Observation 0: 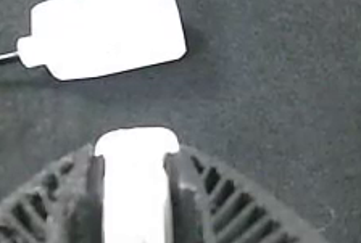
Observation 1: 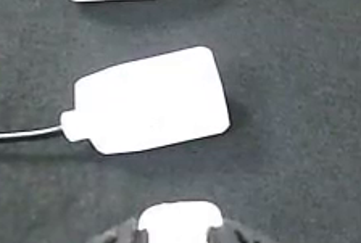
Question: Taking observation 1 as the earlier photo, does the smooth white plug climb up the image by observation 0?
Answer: yes

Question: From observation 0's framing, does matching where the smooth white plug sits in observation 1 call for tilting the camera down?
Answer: no

